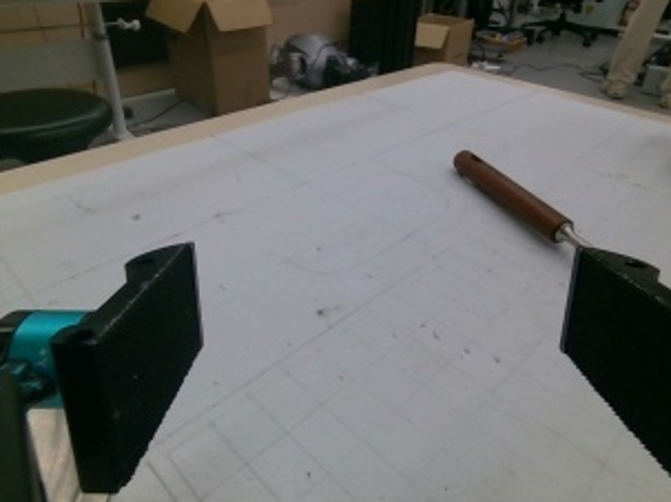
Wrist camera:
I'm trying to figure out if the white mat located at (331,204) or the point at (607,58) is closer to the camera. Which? The white mat located at (331,204), by the look of it.
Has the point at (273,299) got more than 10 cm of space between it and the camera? yes
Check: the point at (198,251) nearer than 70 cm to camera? yes
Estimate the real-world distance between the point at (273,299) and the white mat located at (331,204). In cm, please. They're about 11.0 cm apart.
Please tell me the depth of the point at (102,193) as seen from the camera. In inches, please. I'd say 13.7 in.
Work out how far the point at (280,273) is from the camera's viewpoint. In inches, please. Roughly 10.9 in from the viewpoint.
